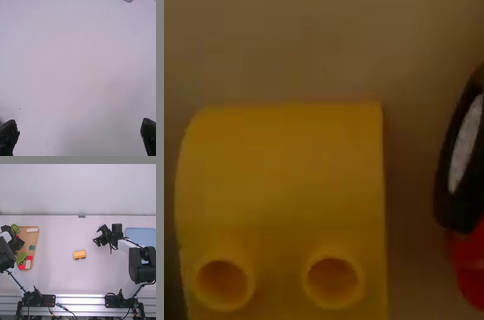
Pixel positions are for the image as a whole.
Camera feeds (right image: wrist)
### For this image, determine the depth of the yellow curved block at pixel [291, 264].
Roughly 7.1 centimetres.

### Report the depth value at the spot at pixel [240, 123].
It's roughly 7.9 centimetres from the lens.

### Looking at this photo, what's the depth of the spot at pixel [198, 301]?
I'd say 7.3 centimetres.

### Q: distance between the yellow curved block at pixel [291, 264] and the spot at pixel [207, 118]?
roughly 2.9 centimetres

